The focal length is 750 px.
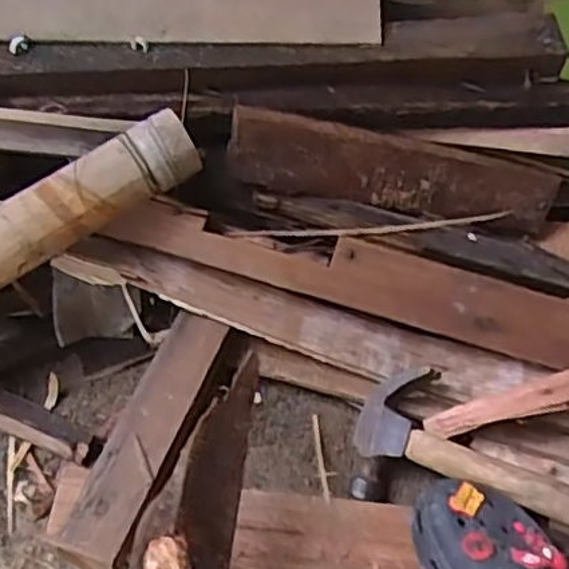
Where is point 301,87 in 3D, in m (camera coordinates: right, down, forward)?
(0.017, -0.190, 0.715)

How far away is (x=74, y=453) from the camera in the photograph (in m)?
0.682

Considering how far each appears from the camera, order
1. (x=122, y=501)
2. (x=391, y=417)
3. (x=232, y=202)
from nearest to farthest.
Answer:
1. (x=122, y=501)
2. (x=391, y=417)
3. (x=232, y=202)

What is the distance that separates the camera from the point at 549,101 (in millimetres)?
705

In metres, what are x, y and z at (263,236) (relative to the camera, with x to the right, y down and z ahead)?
(-0.021, -0.046, 0.716)

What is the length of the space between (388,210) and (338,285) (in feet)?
0.299

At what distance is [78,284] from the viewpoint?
27.85 inches

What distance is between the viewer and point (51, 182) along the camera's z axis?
62.9cm

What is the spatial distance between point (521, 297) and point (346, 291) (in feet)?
0.523

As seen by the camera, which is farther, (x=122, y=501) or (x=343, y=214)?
(x=343, y=214)

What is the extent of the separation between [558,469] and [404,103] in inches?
14.19

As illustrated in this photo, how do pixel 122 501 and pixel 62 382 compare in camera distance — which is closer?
pixel 122 501

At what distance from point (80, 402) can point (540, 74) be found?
1.774ft

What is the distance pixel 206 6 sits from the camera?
702mm

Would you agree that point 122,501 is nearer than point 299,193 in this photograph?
Yes

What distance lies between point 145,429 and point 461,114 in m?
0.407

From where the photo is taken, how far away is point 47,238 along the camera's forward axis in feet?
2.058

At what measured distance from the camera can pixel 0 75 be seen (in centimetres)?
68.4

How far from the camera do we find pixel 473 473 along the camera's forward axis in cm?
63.3

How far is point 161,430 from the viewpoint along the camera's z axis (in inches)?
25.12

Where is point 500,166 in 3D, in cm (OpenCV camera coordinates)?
(21.3, -11.7, 74.6)

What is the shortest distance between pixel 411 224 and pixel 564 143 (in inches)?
6.55

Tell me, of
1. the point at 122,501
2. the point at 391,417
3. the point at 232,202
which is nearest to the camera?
the point at 122,501
